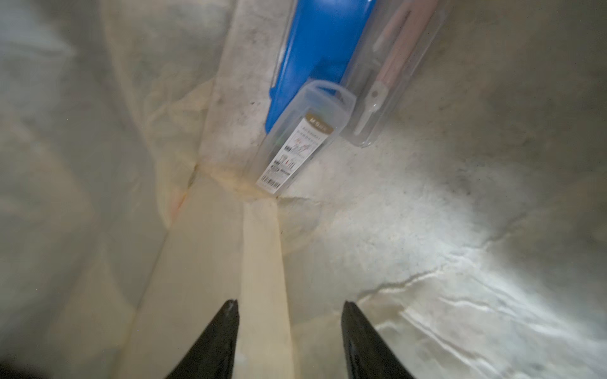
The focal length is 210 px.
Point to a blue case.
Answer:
(318, 43)

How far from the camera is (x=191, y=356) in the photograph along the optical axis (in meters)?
0.062

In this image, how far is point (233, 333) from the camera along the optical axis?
8.6 cm

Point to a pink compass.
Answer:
(387, 82)

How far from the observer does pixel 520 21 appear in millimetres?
120

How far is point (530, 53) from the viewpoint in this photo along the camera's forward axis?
0.120m

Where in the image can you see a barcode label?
(295, 147)

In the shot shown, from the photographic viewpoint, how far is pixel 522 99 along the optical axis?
0.416 ft

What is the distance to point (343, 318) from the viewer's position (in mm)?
95

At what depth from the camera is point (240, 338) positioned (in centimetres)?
20.5

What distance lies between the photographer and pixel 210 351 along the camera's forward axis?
2.53 inches
